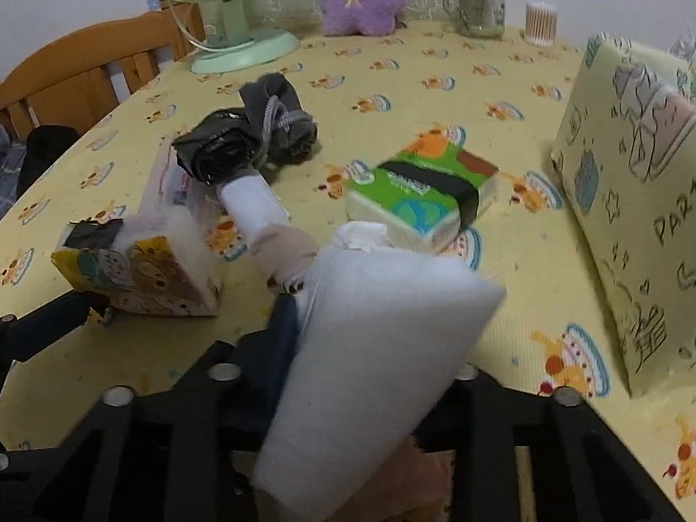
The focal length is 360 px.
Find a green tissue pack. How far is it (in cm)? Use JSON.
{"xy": [419, 193], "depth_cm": 16.9}
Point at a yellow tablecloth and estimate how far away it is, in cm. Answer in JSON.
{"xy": [517, 280], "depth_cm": 15.3}
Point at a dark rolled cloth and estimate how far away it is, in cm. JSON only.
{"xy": [246, 147], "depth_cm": 19.1}
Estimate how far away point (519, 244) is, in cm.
17.0
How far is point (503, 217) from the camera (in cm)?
18.6
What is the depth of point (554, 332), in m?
0.129
